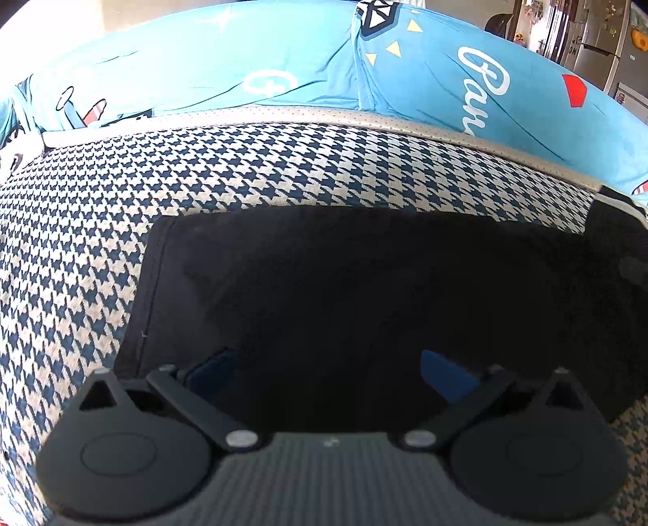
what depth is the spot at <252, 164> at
29.1 centimeters
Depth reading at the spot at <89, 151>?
31.6 centimeters
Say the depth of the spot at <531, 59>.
28.6 centimeters
